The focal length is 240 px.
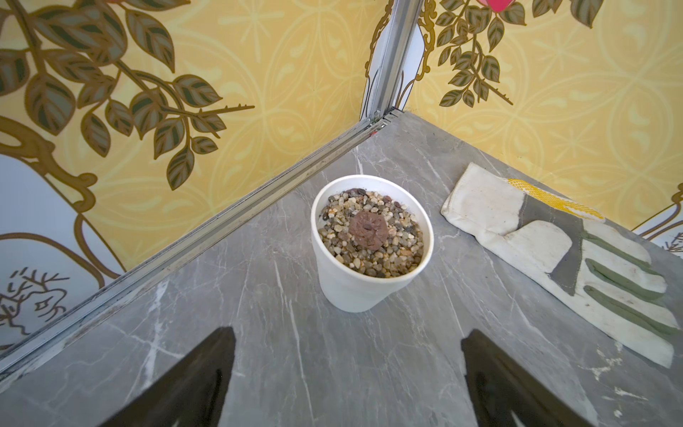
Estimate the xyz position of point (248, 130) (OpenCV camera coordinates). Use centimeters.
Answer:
(-11.5, -8.7, 28.8)

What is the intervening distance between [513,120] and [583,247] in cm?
21.5

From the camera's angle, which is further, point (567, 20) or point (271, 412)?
point (567, 20)

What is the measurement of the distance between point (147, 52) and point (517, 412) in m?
0.273

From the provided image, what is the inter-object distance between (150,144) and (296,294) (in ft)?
0.590

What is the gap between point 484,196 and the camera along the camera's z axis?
33.4 centimetres

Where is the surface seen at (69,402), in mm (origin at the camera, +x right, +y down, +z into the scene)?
(-182, 122, 158)

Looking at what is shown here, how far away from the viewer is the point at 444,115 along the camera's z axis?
1.545 ft

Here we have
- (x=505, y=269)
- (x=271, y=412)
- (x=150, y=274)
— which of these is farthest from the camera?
(x=505, y=269)

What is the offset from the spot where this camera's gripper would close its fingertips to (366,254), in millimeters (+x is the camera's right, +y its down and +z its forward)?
(17, -18, 78)

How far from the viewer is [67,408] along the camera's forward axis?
156mm

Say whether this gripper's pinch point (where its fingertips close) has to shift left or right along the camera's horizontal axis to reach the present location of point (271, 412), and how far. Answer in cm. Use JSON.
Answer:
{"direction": "left", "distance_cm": 5.1}

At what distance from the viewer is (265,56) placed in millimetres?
255

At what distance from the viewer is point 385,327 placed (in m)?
0.218

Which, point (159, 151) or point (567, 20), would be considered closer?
point (159, 151)

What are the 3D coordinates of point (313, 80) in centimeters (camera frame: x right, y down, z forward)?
(-4.2, -16.5, 33.3)

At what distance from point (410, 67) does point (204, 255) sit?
463 mm

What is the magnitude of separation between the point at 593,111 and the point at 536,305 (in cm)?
28.9

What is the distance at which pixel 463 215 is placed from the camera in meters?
0.315

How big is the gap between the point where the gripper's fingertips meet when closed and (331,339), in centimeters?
12.3

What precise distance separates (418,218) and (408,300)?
0.292ft

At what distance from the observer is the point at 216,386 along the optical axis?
0.090 m

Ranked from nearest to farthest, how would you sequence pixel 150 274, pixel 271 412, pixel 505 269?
1. pixel 271 412
2. pixel 150 274
3. pixel 505 269

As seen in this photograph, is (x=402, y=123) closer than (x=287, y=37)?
No

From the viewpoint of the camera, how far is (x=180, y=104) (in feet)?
0.696

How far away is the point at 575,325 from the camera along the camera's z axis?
0.249 m

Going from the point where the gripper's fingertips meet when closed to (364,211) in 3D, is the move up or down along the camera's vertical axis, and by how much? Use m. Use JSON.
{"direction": "up", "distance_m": 0.047}
